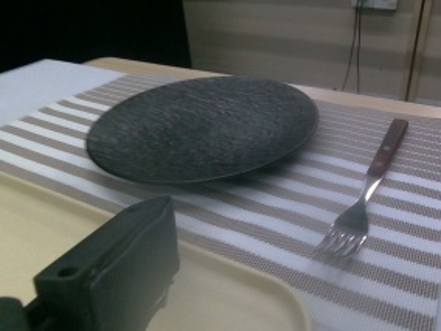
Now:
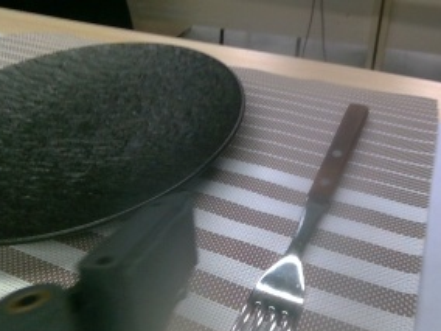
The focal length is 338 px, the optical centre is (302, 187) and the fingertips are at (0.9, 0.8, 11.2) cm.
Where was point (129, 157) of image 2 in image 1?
[237, 146]
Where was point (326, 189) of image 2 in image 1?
[380, 168]
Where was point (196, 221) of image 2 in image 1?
[287, 186]
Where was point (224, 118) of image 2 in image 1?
[303, 123]
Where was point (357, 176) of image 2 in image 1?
[402, 164]
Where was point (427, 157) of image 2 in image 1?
out of view
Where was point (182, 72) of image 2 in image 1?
[267, 96]
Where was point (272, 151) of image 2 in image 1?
[337, 148]
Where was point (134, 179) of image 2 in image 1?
[243, 158]
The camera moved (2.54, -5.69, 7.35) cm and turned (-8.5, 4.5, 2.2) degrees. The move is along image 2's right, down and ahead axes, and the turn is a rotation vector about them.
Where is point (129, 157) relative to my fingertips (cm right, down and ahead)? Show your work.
In image 1: (237, 146)
Lens distortion: small
Without the rotation = (237, 146) rotated by (8.5, -4.5, -2.2) degrees = (204, 96)
Disparity in x = 204 − 129 = 75 px
Pixels from centre = 204 − 302 = -98 px
Depth = (focal length × move right − pixels from centre × move ahead) ÷ disparity = (338 × 2.54 − (-98) × 7.35) ÷ 75 = (858.52 − (-720.3)) ÷ 75 = 1578.82 ÷ 75 = 21.1 cm
Right of the camera = (x − centre x) × depth ÷ focal length = (129 − 302) × 21.1 ÷ 338 = -10.8 cm
Down from the camera = (y − centre y) × depth ÷ focal length = (157 − 187) × 21.1 ÷ 338 = -1.9 cm
From the fingertips = (right, down, depth) − fingertips = (-10.8, -1.9, 21.1) − (0.9, 0.8, 11.2) = (-11.7, -2.7, 9.9) cm
Between the fingers? no
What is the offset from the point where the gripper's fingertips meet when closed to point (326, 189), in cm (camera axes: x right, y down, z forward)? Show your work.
In image 1: (380, 168)
Lens distortion: small
Without the rotation = (380, 168) rotated by (8.5, -4.5, -2.2) degrees = (352, 115)
Disparity in y = 115 − 189 = -74 px
Pixels from centre = 115 − 187 = -72 px
Depth = (focal length × move down − pixels from centre × move ahead) ÷ disparity = (338 × (-5.69) − (-72) × 7.35) ÷ (-74) = (-1923.22 − (-529.2)) ÷ (-74) = -1394.02 ÷ (-74) = 18.8 cm
Right of the camera = (x − centre x) × depth ÷ focal length = (326 − 302) × 18.8 ÷ 338 = 1.3 cm
Down from the camera = (y − centre y) × depth ÷ focal length = (189 − 187) × 18.8 ÷ 338 = 0.1 cm
From the fingertips = (right, down, depth) − fingertips = (1.3, 0.1, 18.8) − (0.9, 0.8, 11.2) = (0.4, -0.7, 7.6) cm
Between the fingers? no
